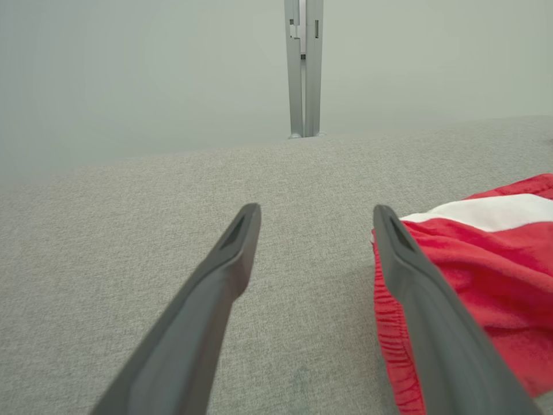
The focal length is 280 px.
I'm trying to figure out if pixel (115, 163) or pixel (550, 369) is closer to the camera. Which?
Pixel (550, 369)

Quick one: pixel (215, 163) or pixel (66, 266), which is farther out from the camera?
Pixel (215, 163)

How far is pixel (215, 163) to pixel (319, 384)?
28.7 cm

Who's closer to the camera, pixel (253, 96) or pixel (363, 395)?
Pixel (363, 395)

